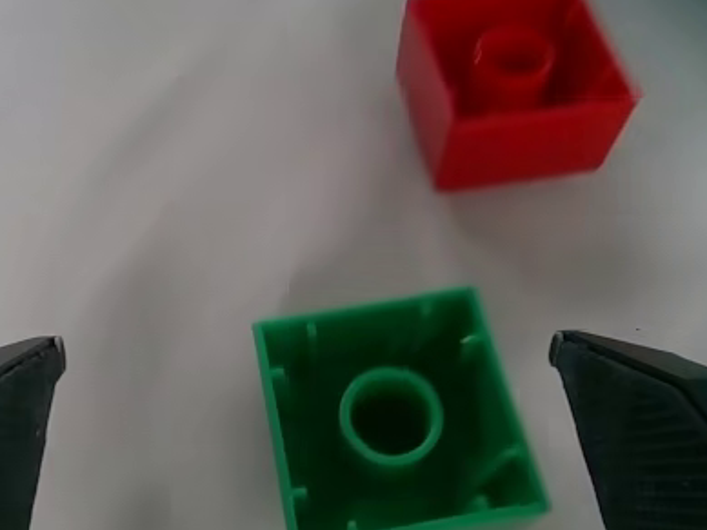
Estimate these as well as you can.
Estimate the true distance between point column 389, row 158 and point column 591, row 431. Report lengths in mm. About 80 mm, straight-line.
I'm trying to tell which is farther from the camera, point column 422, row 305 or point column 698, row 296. Point column 698, row 296 is more distant.
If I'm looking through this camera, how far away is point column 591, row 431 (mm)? Somewhere near 97 mm.
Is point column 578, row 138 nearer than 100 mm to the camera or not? no
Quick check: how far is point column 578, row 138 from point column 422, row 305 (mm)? Best guess: 57 mm.
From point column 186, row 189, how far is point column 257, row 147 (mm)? Estimated: 19 mm.
